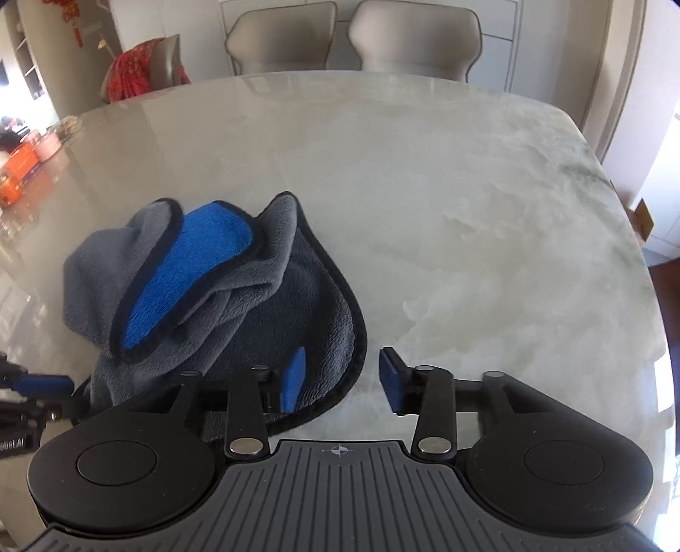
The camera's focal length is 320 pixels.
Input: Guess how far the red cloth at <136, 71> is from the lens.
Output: 899 millimeters.
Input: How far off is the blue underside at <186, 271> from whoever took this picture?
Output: 176 millimeters.
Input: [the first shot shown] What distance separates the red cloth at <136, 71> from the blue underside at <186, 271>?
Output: 1353 millimeters.
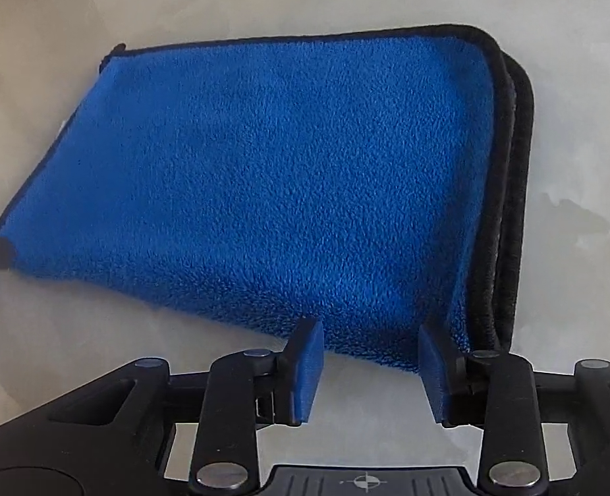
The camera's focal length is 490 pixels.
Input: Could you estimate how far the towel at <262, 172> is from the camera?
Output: 232 millimeters.
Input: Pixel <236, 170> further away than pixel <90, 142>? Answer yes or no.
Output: No.
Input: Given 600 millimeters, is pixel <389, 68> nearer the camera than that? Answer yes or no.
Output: Yes.
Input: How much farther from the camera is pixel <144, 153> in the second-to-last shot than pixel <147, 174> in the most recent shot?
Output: 156 millimeters.
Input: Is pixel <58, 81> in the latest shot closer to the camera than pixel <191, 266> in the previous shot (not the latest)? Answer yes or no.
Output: No.
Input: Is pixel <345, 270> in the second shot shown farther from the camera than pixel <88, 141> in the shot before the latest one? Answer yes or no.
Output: No.
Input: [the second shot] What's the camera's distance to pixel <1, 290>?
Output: 263 millimeters.
